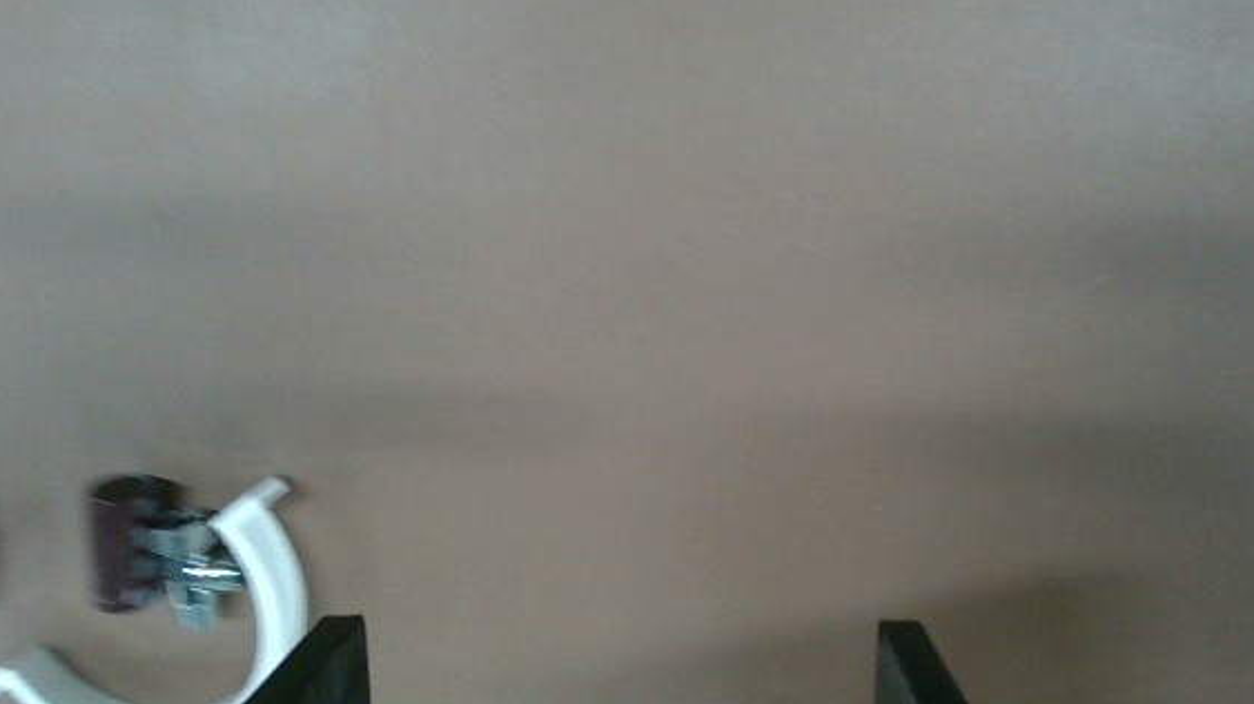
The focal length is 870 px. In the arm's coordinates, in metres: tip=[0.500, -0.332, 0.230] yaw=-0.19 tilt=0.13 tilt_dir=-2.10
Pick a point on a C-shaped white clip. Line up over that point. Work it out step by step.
C-shaped white clip: pixel (36, 678)
Going straight down, the gripper lands at: (674, 369)
Gap right in the picture ≈ -0.329 m
Gap up in the picture ≈ -0.159 m
Picture right, in the arm's axes = (cos(yaw), sin(yaw)) = (cos(-0.19), sin(-0.19)) = (0.982, -0.189)
Picture up, in the arm's axes = (-sin(yaw), cos(yaw)) = (0.189, 0.982)
Move = gap right * picture right + gap up * picture up = -0.329 * (0.982, -0.189) + (-0.159) * (0.189, 0.982) = (-0.353, -0.094) m
Goal = tip + move = (0.500, -0.332) + (-0.353, -0.094) = (0.147, -0.426) m
Length of the move = sqrt((-0.353)^2 + (-0.094)^2) = 0.365 m
Already lined up (within 0.02 m)? 0.365 >= 0.02, so no
